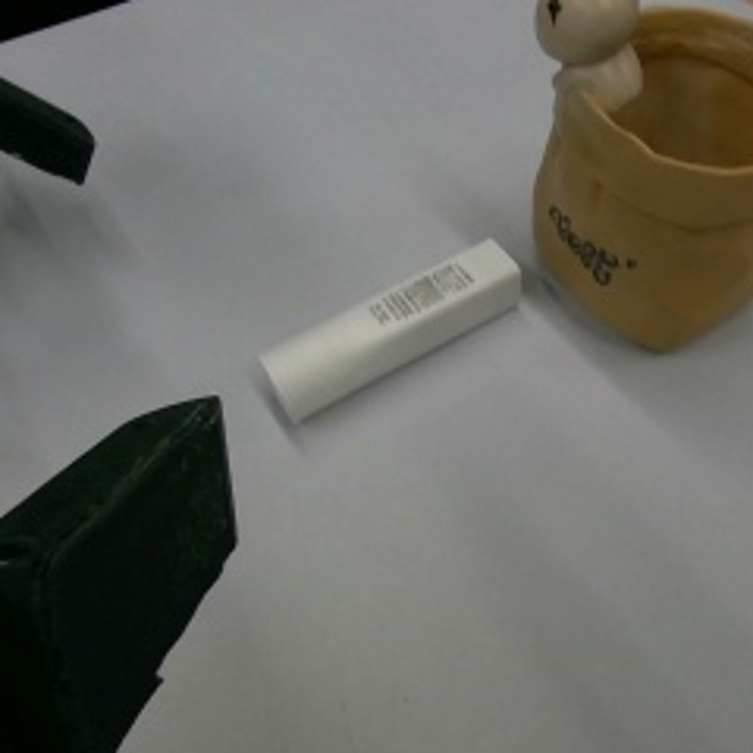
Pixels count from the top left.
The estimated width of the tube is 23 mm.
The overall length of the tube works out to 86 mm.
The cup at (682, 196) and the tube at (390, 327) are 94 mm apart.
